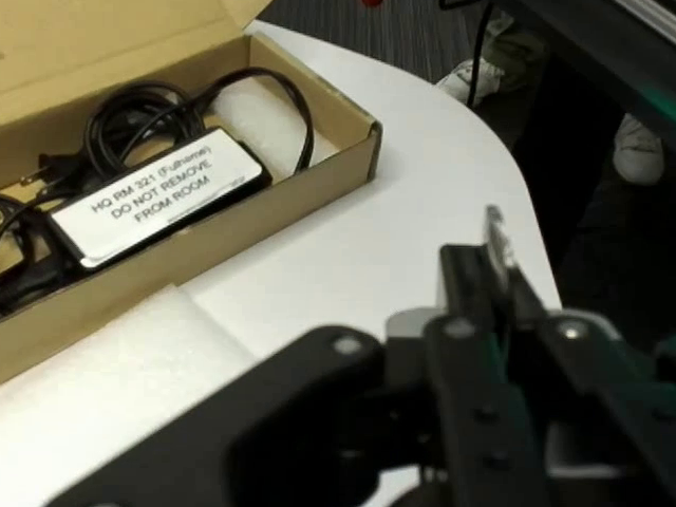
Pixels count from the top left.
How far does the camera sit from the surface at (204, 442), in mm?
~99 mm.

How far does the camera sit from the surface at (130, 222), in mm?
~387 mm.

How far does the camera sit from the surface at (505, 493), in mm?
~84 mm.

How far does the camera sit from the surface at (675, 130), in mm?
~401 mm.

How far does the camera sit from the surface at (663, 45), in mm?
~447 mm.

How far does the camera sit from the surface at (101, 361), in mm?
~364 mm.

